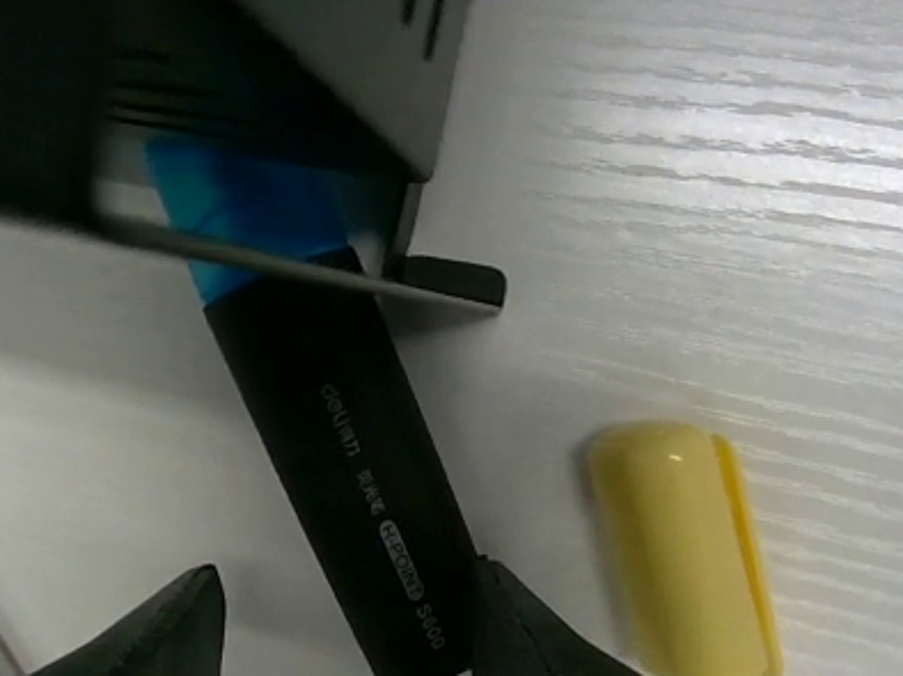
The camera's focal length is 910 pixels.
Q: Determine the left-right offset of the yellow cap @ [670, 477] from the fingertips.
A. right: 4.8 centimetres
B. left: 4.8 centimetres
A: A
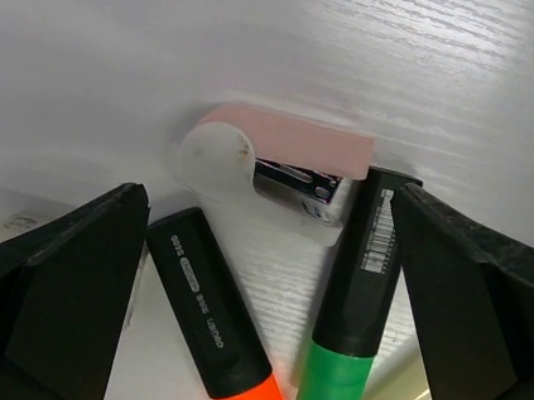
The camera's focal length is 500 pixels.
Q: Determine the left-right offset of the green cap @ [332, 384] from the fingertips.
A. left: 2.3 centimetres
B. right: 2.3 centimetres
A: B
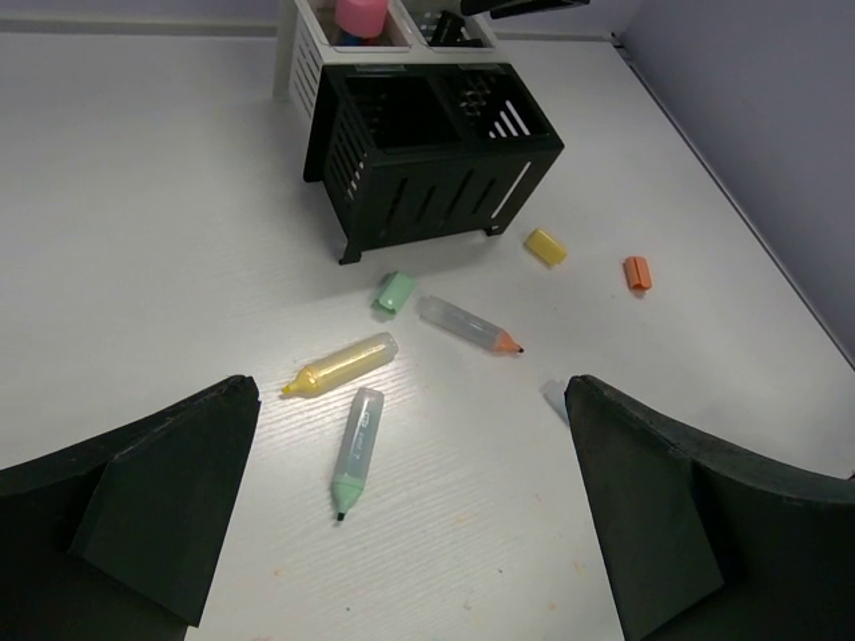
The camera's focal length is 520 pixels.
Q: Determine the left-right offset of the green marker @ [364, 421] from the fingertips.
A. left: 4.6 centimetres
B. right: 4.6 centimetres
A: A
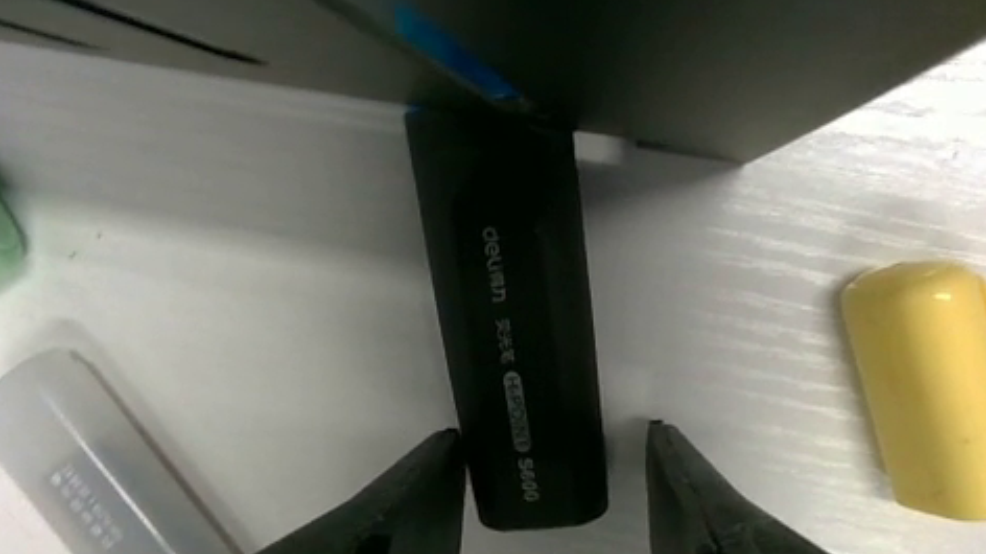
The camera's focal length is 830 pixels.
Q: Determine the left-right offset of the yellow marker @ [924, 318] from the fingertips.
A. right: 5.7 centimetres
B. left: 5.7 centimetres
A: A
